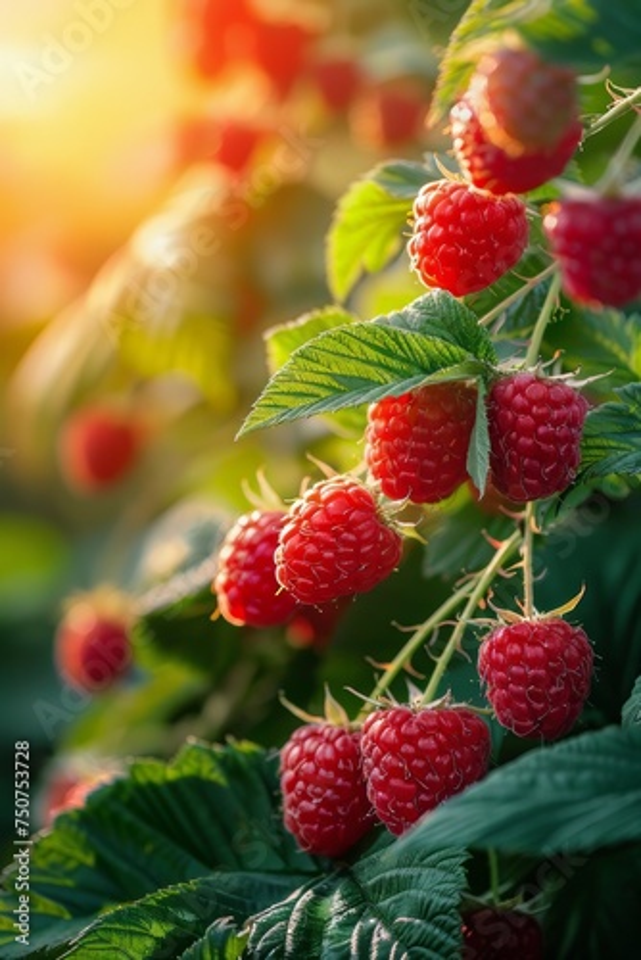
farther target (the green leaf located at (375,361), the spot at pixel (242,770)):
The spot at pixel (242,770).
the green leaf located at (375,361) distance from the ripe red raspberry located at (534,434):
29 mm.
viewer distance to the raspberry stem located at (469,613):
368 mm.
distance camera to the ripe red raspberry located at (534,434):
342 mm.
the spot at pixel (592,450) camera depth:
362 mm.
